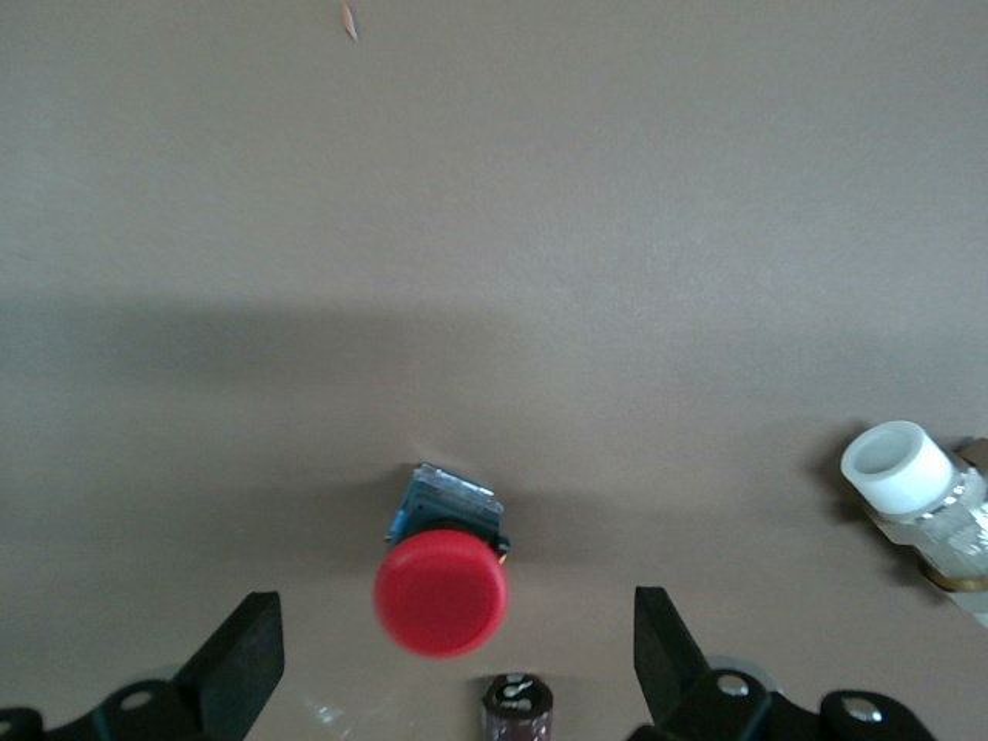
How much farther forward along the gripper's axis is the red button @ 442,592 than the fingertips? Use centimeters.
0.9 cm
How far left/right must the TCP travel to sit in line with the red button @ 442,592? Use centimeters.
Left: 0.6 cm
